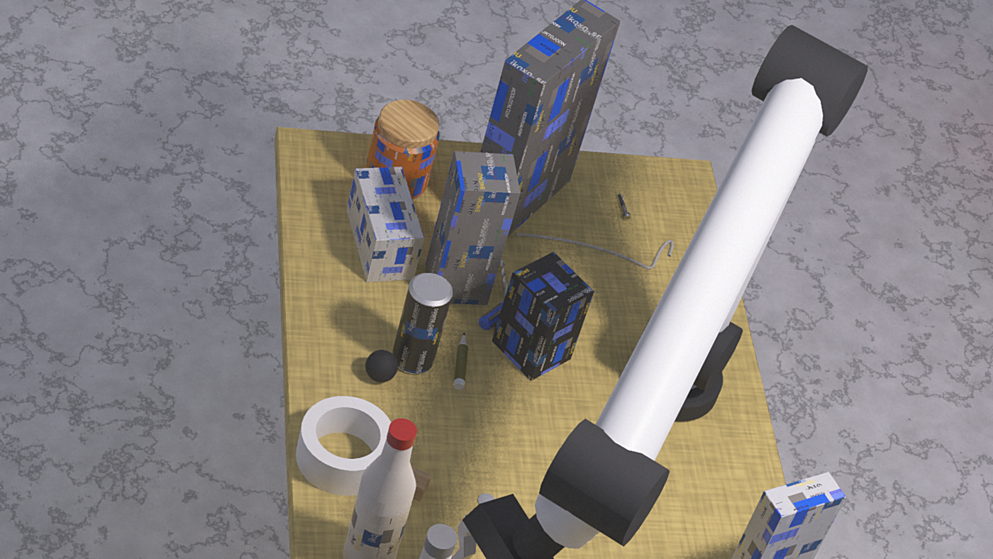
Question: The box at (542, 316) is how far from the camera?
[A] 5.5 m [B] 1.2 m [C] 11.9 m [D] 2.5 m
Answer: [D] 2.5 m

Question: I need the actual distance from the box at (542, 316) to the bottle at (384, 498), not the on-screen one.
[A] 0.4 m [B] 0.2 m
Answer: [A] 0.4 m

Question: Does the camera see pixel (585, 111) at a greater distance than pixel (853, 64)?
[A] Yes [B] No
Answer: [A] Yes

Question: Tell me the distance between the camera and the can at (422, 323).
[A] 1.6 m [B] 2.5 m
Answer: [B] 2.5 m

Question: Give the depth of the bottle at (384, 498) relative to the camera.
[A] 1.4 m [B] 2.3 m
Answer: [B] 2.3 m

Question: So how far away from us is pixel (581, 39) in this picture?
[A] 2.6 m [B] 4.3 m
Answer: [A] 2.6 m

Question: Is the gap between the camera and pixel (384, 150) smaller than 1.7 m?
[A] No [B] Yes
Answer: [A] No

